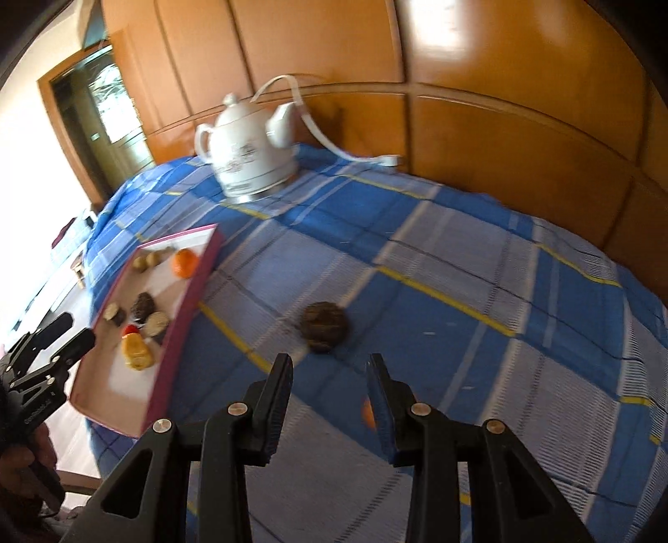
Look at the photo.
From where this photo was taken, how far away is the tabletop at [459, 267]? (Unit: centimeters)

26.2 cm

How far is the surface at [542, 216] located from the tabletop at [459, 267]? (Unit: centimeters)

22.3 cm

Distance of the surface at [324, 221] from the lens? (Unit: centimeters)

34.2 cm

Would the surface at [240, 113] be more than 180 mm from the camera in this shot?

Yes

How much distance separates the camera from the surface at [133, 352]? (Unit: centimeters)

21.3 cm

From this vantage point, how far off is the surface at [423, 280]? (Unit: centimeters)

26.1 cm

